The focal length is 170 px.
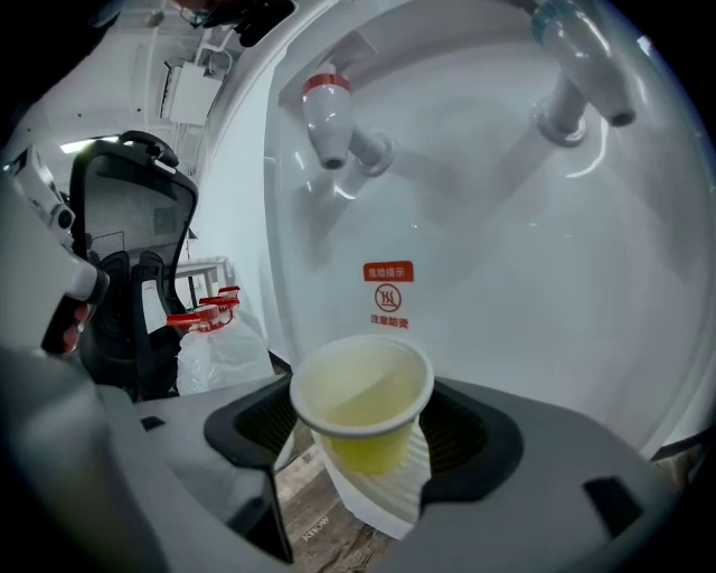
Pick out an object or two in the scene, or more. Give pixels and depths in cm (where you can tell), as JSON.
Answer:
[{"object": "cup", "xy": [365, 404], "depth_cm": 10.9}, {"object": "blue tap", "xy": [581, 50]}, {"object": "red tap", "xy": [330, 118]}, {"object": "white ribbed drip tray", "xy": [380, 499]}]

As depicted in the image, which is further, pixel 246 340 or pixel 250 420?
pixel 246 340

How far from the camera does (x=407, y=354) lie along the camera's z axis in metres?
0.102

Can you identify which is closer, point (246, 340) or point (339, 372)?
point (339, 372)

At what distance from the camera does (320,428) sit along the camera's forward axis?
63 millimetres

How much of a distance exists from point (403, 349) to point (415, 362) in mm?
11

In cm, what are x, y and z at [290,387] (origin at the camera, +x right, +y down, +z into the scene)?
(-4.1, 5.8, 8.8)

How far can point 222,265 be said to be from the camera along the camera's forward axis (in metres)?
1.014

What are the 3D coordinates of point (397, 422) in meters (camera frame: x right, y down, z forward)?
(0.018, 0.063, 0.067)

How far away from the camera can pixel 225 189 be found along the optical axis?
945 millimetres

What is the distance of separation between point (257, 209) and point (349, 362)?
85.9cm

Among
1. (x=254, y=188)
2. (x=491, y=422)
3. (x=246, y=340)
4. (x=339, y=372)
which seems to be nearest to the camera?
(x=491, y=422)

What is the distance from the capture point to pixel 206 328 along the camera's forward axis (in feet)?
1.032

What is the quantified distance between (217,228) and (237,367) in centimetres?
138.7

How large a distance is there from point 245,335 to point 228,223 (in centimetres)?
101.3

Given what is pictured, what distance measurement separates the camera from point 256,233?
72.7 centimetres

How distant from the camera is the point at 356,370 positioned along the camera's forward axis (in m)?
0.109

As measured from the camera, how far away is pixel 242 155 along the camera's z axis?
2.432 feet
